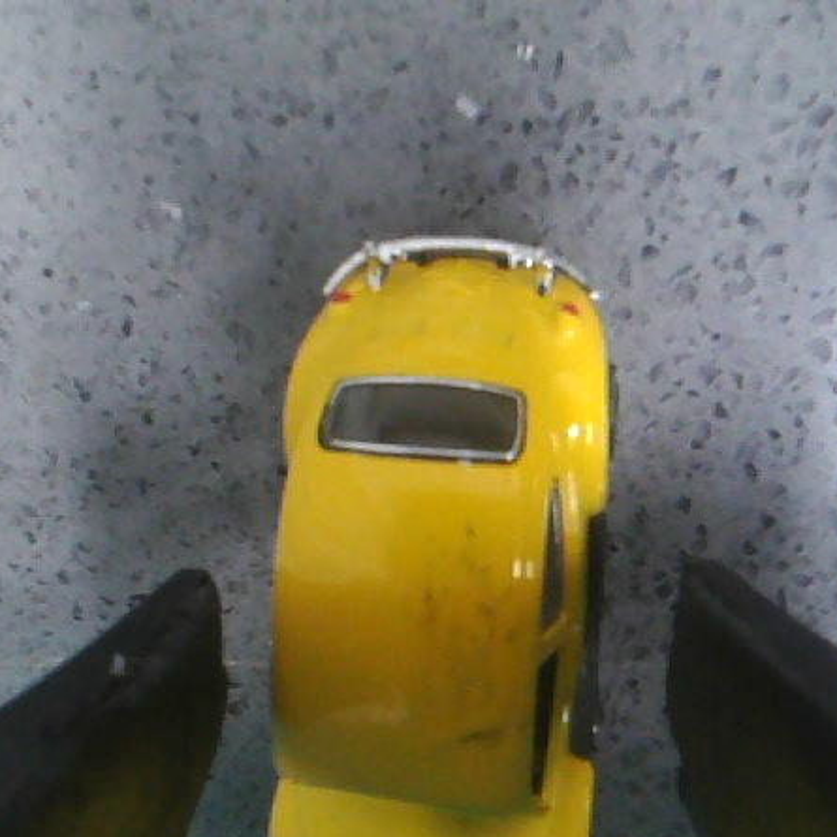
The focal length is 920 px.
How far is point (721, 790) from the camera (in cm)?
9.8
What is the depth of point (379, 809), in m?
0.110
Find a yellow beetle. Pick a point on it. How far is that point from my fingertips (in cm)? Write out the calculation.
Where the fingertips would meet: pixel (434, 677), depth ≈ 11.6 cm
Yellow beetle: pixel (450, 394), depth ≈ 10.5 cm
Forward = object depth - fingertip depth = 10.5 - 11.6 = -1.1 cm
Right of the fingertips ≈ 0.2 cm
Down from the fingertips ≈ -3.5 cm
Distance = sqrt(forward^2 + right^2 + down^2) = sqrt((-1.1)^2 + 0.2^2 + (-3.5)^2) = 3.7 cm
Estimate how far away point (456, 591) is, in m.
0.099
